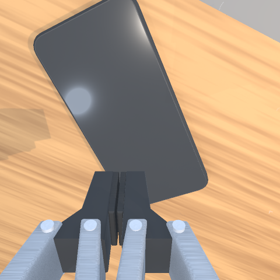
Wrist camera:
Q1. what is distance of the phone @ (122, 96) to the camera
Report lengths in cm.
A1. The phone @ (122, 96) lies at roughly 18.4 centimeters from the camera.

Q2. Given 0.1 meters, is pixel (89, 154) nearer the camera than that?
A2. No.

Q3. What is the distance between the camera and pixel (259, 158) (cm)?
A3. In camera coordinates, pixel (259, 158) has a depth of 20.6 centimeters.

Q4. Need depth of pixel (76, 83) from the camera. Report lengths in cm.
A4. The distance from the camera to pixel (76, 83) is 18.3 centimeters.

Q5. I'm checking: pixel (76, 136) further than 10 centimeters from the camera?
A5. Yes.

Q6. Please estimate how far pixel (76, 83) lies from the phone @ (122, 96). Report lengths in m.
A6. distance from pixel (76, 83) to the phone @ (122, 96) is roughly 0.032 meters

